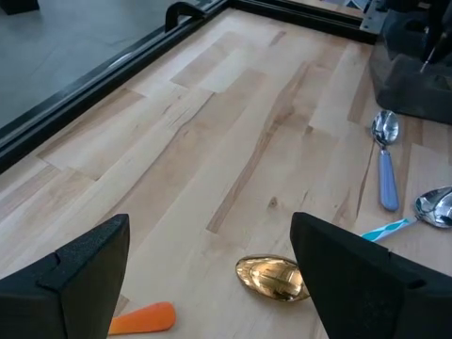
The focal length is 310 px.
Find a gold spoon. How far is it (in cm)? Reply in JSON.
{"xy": [267, 272], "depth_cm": 27.2}
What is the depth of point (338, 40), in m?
0.607
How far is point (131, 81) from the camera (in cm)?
47.8
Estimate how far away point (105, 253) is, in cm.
8.2
